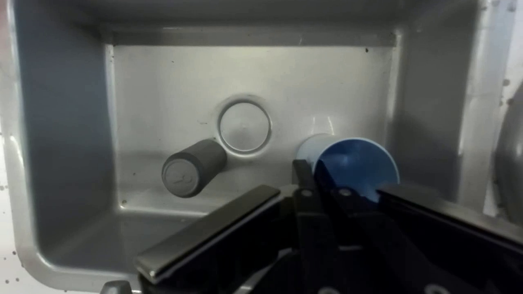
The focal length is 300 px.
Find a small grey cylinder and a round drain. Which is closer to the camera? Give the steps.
Small grey cylinder: pixel (193, 165), depth ≈ 17.1 cm
Round drain: pixel (244, 125), depth ≈ 22.6 cm
Depths: 17.1 < 22.6
Closer: small grey cylinder
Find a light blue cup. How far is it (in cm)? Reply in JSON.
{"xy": [358, 161], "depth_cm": 19.1}
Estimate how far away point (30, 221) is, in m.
0.172
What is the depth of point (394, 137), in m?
0.208
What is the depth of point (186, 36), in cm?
21.9
